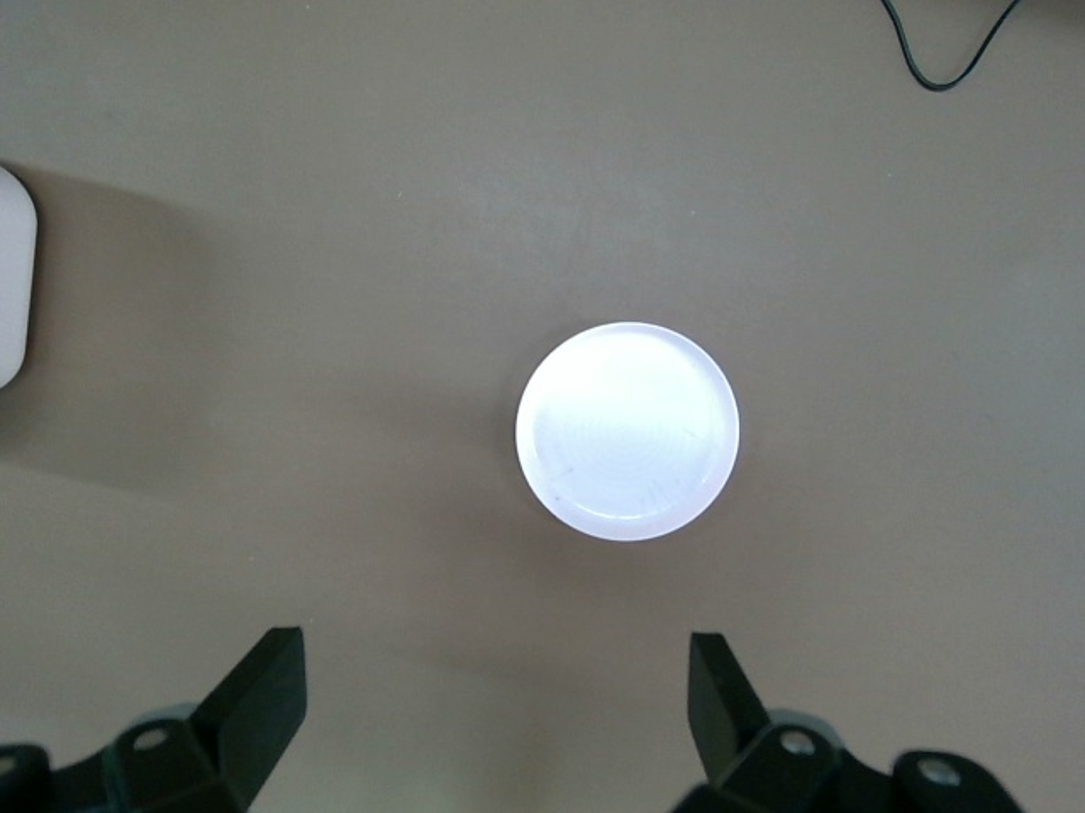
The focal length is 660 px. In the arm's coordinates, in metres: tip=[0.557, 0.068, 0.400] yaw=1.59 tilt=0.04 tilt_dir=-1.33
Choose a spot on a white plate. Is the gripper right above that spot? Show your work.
White plate: at (628, 419)
Where the gripper would land: (548, 421)
Error right in the picture ≈ 0.067 m
Error up in the picture ≈ 0.001 m
Picture right, in the arm's axes = (cos(yaw), sin(yaw)) = (cos(1.59), sin(1.59)) = (-0.019, 1.000)
Picture up, in the arm's axes = (-sin(yaw), cos(yaw)) = (-1.000, -0.019)
Move = error right × picture right + error up × picture up = 0.067 × (-0.019, 1.000) + 0.001 × (-1.000, -0.019) = (-0.002, 0.067) m
Target = tip + move = (0.557, 0.068) + (-0.002, 0.067) = (0.555, 0.135) m
Length of the move = √((-0.002)² + 0.067²) = 0.067 m
Lined up (within 0.02 m)? 0.067 ≥ 0.02, so no
